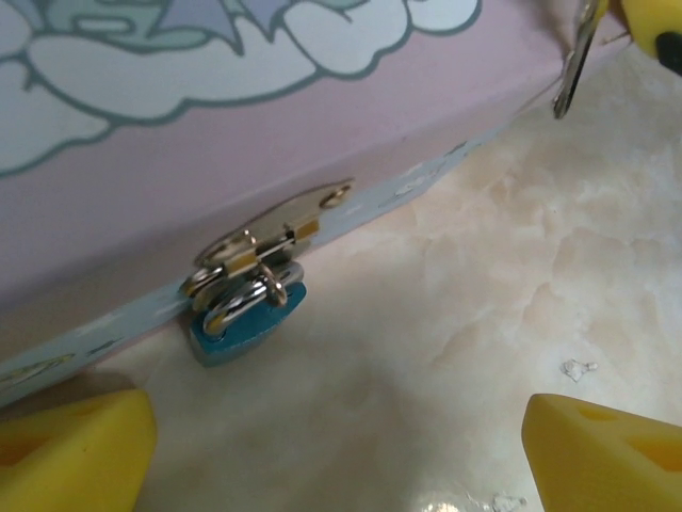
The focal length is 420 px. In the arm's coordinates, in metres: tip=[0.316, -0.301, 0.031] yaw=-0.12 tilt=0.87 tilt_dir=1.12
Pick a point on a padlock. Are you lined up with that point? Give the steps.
Padlock: at (247, 323)
Going straight down, the gripper lands at: (312, 412)
Gap right in the image: about -0.021 m
Gap up in the image: about 0.019 m
Image right, in the arm's axes = (cos(yaw), sin(yaw)) = (cos(-0.12), sin(-0.12)) = (0.993, -0.120)
Image up, in the arm's axes = (-sin(yaw), cos(yaw)) = (0.120, 0.993)
Move = gap right * image right + gap up * image up = -0.021 * (0.993, -0.120) + 0.019 * (0.120, 0.993) = (-0.019, 0.021) m
Target = tip + move = (0.316, -0.301) + (-0.019, 0.021) = (0.297, -0.280) m
Length of the move = sqrt((-0.019)^2 + 0.021^2) = 0.028 m
Lined up (within 0.02 m)? 0.028 >= 0.02, so no
